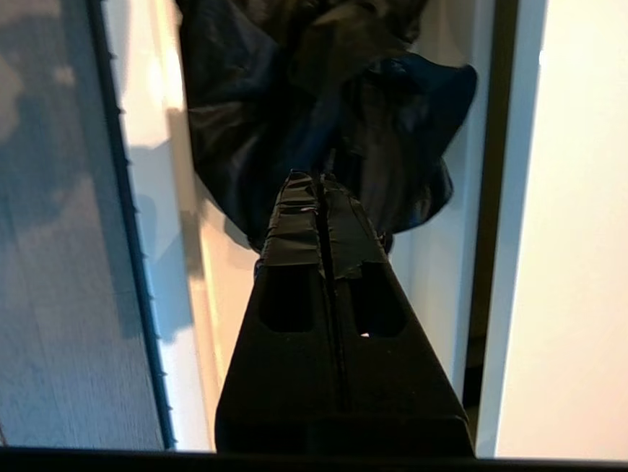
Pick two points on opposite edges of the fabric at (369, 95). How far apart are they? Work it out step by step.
True size ~ 16.3 cm
Opposite edges: (188, 121), (475, 81)
Size in pixels = sqrt((475 - 188)**2 + (121 - 81)**2) = 290 px
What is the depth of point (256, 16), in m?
0.27
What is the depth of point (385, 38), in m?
0.24
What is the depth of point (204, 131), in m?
0.28
